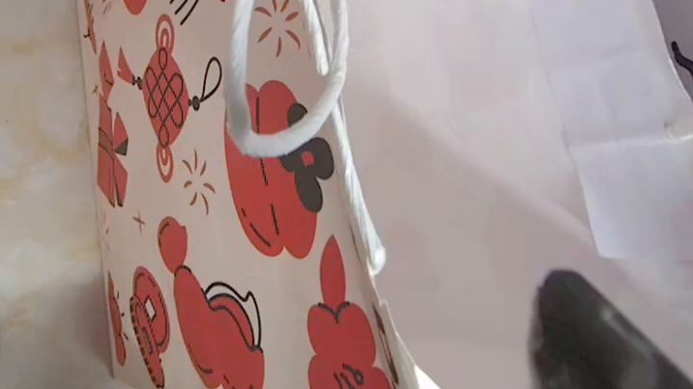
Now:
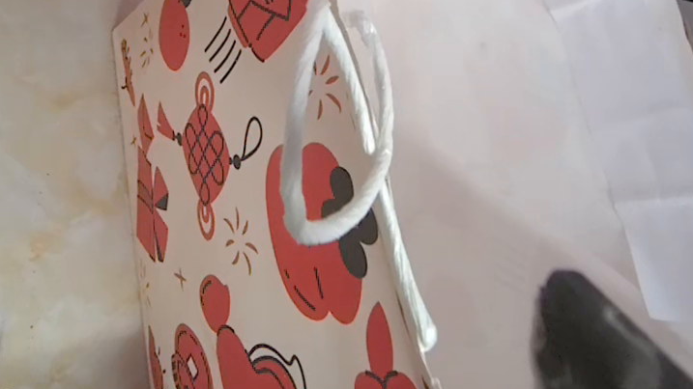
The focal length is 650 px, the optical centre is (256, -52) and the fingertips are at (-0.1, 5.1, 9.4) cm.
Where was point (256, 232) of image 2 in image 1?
[214, 172]
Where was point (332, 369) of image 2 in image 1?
[286, 303]
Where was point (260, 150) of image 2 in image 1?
[219, 89]
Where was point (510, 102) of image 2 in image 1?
[472, 51]
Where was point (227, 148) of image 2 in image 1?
[187, 89]
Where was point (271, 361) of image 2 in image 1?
[226, 298]
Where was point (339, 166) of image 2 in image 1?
[296, 101]
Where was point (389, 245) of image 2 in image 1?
[343, 175]
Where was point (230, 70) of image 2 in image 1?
[191, 12]
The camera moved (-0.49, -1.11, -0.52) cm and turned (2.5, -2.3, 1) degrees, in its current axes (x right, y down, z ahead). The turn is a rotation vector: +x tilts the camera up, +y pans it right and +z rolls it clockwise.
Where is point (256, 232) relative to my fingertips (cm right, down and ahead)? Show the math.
Match in image 1: (214, 172)
Lens distortion: small, but non-square pixels can throw off triangulation
Depth by eye ≈ 25.0 cm
Right of the camera ≈ 0.0 cm
Down from the camera ≈ 10.3 cm
From the fingertips = (right, down, depth) - fingertips = (0.0, 10.3, 25.0) - (-0.1, 5.1, 9.4) = (0.1, 5.2, 15.6) cm
If I closed now, would that point be between the fingertips? no
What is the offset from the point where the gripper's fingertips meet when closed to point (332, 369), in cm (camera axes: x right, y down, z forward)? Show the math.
Match in image 1: (286, 303)
Lens distortion: small, but non-square pixels can throw off triangulation
Depth by eye ≈ 21.5 cm
Right of the camera ≈ 2.5 cm
Down from the camera ≈ 13.1 cm
From the fingertips = (right, down, depth) - fingertips = (2.5, 13.1, 21.5) - (-0.1, 5.1, 9.4) = (2.6, 8.0, 12.1) cm
If I closed now, would that point be between the fingertips? no
